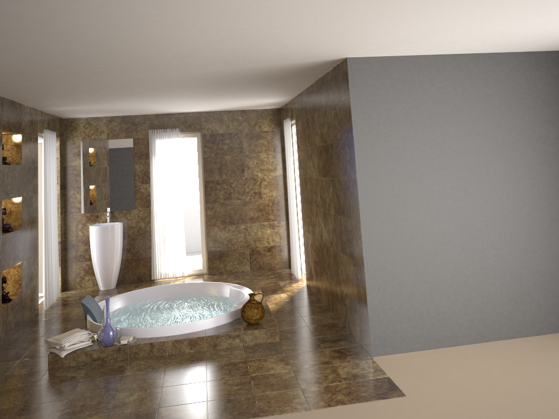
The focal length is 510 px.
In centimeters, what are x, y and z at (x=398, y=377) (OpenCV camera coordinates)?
(88, 120, 408)

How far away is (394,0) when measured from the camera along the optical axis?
8.88 ft

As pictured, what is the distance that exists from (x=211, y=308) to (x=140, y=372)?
151cm

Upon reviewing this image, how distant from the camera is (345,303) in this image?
203 inches

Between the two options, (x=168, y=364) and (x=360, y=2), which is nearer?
(x=360, y=2)

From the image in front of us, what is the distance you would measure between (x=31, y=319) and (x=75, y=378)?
2203 mm

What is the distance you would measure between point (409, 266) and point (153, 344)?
235cm

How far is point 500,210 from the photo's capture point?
458cm

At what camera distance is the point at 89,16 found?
2.66 meters

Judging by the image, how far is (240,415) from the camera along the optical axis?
12.0ft

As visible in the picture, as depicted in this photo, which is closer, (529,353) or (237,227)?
(529,353)

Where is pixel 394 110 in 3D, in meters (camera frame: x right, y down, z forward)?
(1.01, -0.85, 4.36)

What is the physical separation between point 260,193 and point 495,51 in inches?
177

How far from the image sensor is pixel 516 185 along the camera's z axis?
458cm

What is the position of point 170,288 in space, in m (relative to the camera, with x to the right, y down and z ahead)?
(-1.36, 0.95, 6.62)

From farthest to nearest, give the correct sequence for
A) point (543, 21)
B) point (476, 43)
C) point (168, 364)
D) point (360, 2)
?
1. point (168, 364)
2. point (476, 43)
3. point (543, 21)
4. point (360, 2)

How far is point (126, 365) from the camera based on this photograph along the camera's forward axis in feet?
15.4

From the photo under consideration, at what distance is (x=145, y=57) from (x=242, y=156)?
428cm

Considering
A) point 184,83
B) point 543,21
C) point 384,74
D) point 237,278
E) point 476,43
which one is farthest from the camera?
point 237,278

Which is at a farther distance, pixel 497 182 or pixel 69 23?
pixel 497 182

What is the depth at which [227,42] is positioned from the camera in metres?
3.45

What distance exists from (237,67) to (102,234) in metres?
3.95

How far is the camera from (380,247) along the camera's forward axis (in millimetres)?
4432
